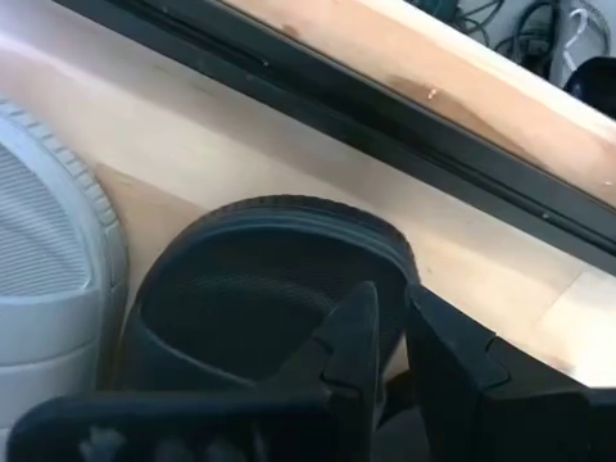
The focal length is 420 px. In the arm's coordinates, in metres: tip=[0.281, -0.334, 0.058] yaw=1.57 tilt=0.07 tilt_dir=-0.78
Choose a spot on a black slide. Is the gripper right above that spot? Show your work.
Black slide: pixel (272, 257)
Spot straight below the gripper: (396, 233)
Offset right in the image ≈ -0.043 m
Offset up in the image ≈ -0.005 m
Image right, in the arm's axes = (cos(yaw), sin(yaw)) = (cos(1.57), sin(1.57)) = (0.001, 1.000)
Image up, in the arm's axes = (-sin(yaw), cos(yaw)) = (-1.000, 0.001)
Move = offset right × image right + offset up × image up = -0.043 × (0.001, 1.000) + (-0.005) × (-1.000, 0.001) = (0.005, -0.043) m
New position = tip + move = (0.281, -0.334) + (0.005, -0.043) = (0.286, -0.377) m
Length of the move = √(0.005² + (-0.043)²) = 0.043 m
Lined up (within 0.02 m)? 0.043 ≥ 0.02, so no
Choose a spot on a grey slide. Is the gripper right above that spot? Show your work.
Grey slide: pixel (16, 244)
Spot straight below the gripper: (396, 233)
Offset right in the image ≈ -0.149 m
Offset up in the image ≈ -0.009 m
Image right, in the arm's axes = (cos(yaw), sin(yaw)) = (cos(1.57), sin(1.57)) = (0.001, 1.000)
Image up, in the arm's axes = (-sin(yaw), cos(yaw)) = (-1.000, 0.001)
Move = offset right × image right + offset up × image up = -0.149 × (0.001, 1.000) + (-0.009) × (-1.000, 0.001) = (0.009, -0.149) m
New position = tip + move = (0.281, -0.334) + (0.009, -0.149) = (0.290, -0.483) m
Length of the move = √(0.009² + (-0.149)²) = 0.149 m
Lined up (within 0.02 m)? 0.149 ≥ 0.02, so no
